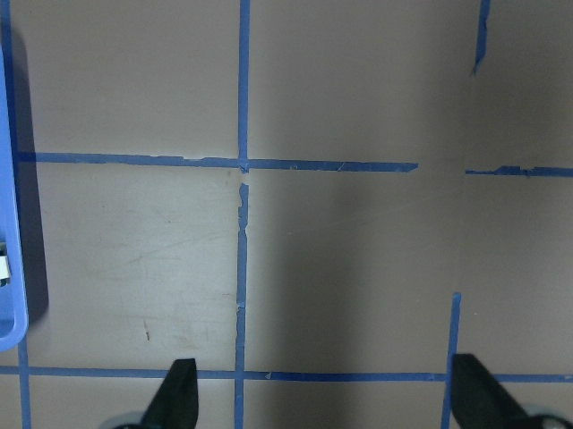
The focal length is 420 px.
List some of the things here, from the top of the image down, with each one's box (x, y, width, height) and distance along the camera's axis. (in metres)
blue plastic tray: [0, 55, 28, 296]; 0.447 m
small white object: [0, 256, 10, 25]; 0.411 m

